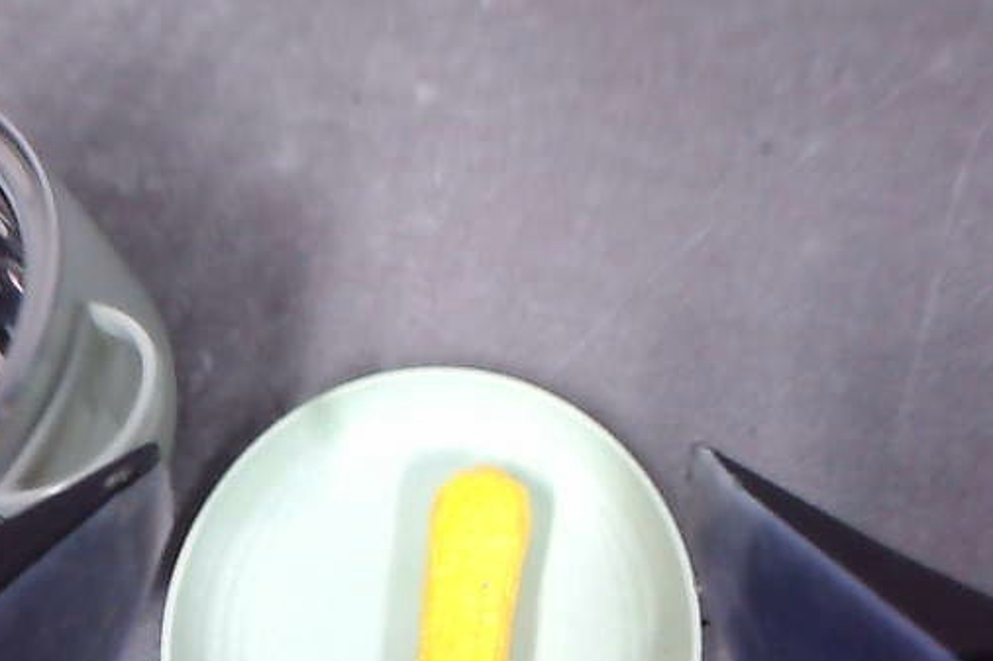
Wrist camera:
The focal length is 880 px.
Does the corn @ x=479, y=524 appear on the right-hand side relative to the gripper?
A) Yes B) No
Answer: A) Yes
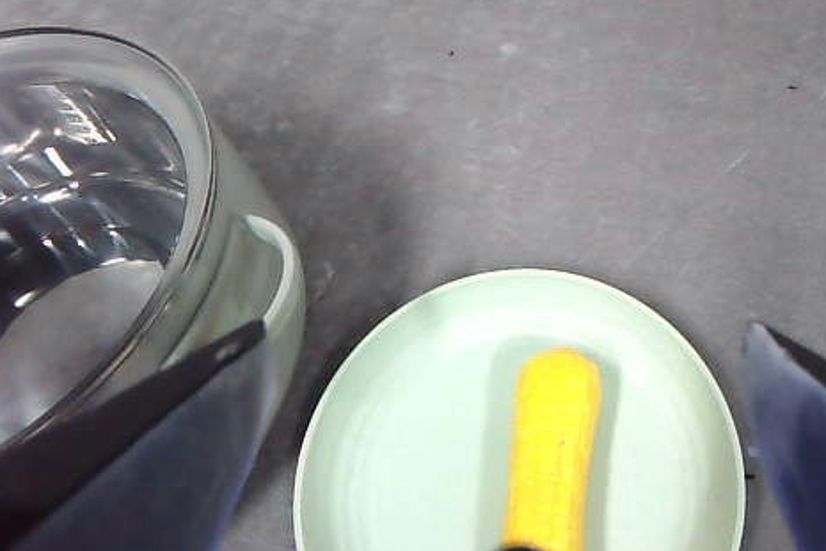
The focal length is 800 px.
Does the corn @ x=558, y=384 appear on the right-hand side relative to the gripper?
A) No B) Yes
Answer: B) Yes
